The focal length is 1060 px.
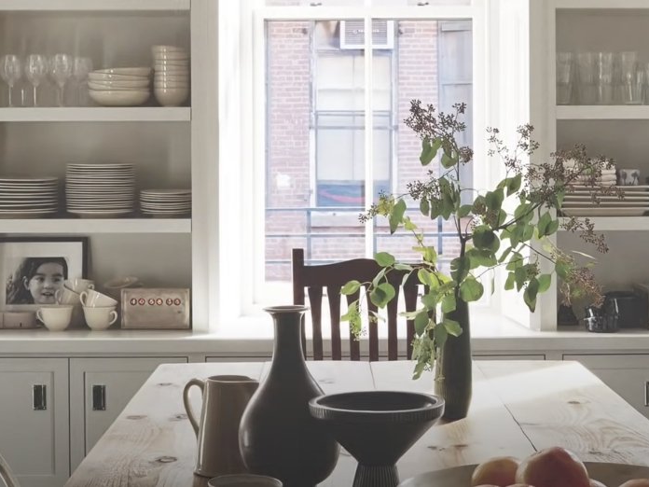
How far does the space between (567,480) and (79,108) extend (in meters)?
2.54

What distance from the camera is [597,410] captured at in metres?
2.03

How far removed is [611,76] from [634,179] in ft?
1.12

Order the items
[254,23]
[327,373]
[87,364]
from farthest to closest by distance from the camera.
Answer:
[254,23]
[87,364]
[327,373]

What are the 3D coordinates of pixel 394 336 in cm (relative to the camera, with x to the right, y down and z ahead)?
(19, 25, 290)

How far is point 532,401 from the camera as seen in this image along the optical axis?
212cm

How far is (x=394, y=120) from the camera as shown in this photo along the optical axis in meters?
3.88

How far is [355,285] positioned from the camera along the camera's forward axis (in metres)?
1.87

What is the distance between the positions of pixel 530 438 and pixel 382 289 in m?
0.36

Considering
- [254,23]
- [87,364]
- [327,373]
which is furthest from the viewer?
[254,23]

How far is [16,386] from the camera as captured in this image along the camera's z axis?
3229 millimetres

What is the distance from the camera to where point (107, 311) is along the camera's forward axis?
3.44 meters

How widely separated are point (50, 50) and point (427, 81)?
134cm

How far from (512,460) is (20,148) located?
110 inches

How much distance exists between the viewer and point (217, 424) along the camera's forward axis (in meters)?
1.49

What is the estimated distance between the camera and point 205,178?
11.0ft

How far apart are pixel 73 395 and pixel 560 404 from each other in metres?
1.68

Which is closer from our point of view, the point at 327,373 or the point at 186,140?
the point at 327,373

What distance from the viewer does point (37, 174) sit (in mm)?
3690

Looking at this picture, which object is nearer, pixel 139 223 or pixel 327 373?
pixel 327 373

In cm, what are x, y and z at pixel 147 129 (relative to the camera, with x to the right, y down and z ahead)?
(-61, -40, 368)

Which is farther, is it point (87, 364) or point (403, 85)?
point (403, 85)

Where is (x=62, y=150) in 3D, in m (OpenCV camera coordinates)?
(-0.91, -0.32, 3.70)
